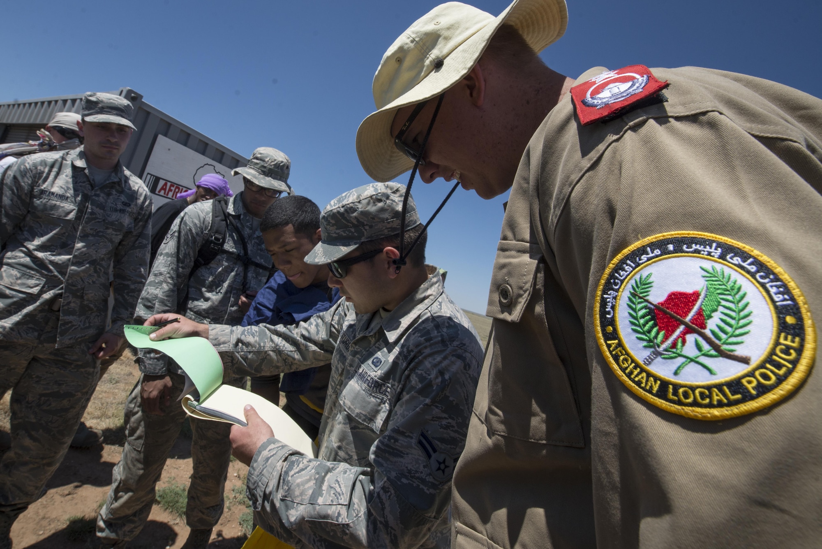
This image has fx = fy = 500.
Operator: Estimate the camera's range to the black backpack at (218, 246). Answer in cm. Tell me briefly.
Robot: About 139 cm from the camera.
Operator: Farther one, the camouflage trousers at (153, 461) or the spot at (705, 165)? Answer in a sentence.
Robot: I think the camouflage trousers at (153, 461).
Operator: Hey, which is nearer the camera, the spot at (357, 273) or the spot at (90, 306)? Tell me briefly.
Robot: the spot at (357, 273)
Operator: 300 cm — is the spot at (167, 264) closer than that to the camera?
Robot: Yes.
